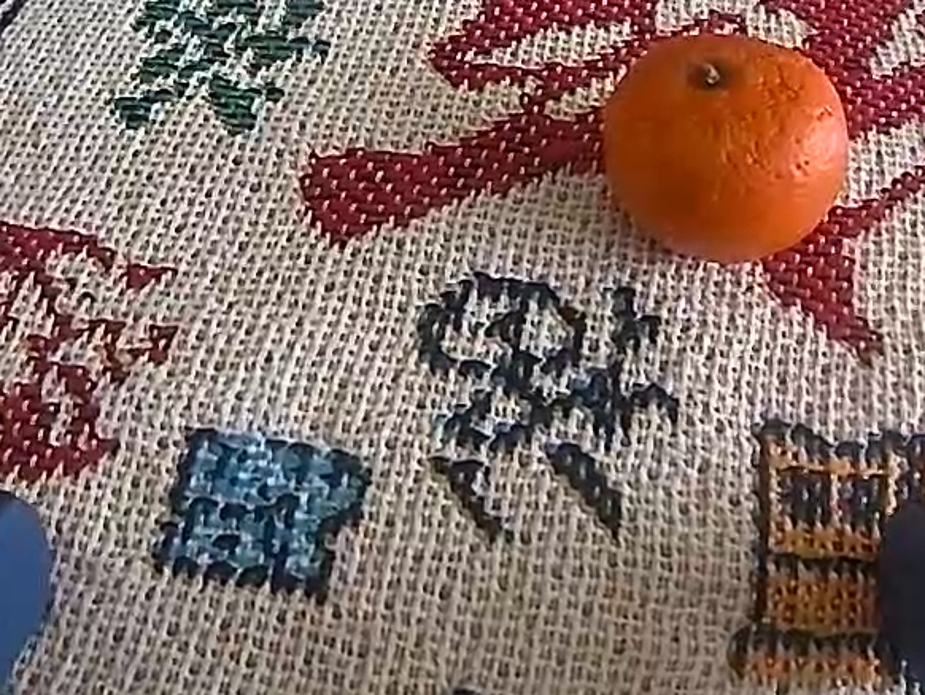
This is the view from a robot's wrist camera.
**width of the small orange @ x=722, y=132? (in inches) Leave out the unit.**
1.3

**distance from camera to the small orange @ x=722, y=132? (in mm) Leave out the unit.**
121

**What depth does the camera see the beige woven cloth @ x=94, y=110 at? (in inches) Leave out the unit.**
6.1

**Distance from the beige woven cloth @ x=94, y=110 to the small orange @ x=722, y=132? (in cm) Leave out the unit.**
10.0

